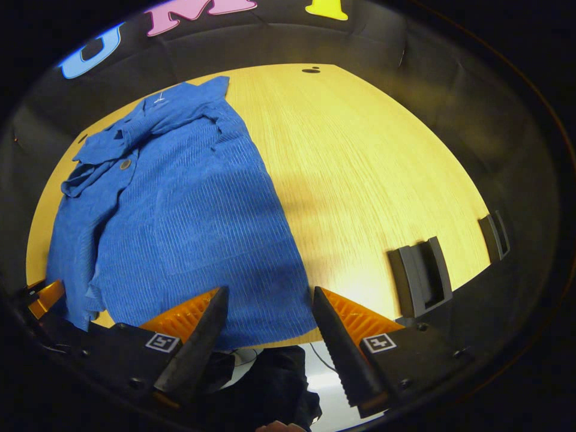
Of point [404, 251] and the yellow wooden desk near [372, 180], the shallower in depth is point [404, 251].
The nearer to the camera, of point [252, 117] and point [237, 146], is point [237, 146].
The camera is separated from point [108, 153] by 201 mm.
In the real scene, point [252, 117] and the yellow wooden desk near [372, 180] are separated by 215 mm, point to point.
Point [362, 330] is at a depth of 84 mm.
Of point [303, 258] and point [165, 132], the more distant from the viewpoint is point [165, 132].
A string stretched from point [303, 258] to point [237, 146] would measure 170 mm.
Measured point to point, point [404, 251] and point [108, 153] are 442 mm apart.
